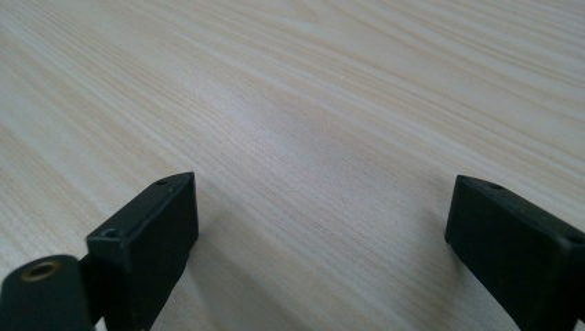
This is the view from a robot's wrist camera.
What's the z-distance of the spot at x=72, y=168 from the camera in cm?
12
What's the z-distance of the spot at x=22, y=193 from the camera in cm?
11
What's the z-distance of the spot at x=454, y=217 from the camera in cm?
9
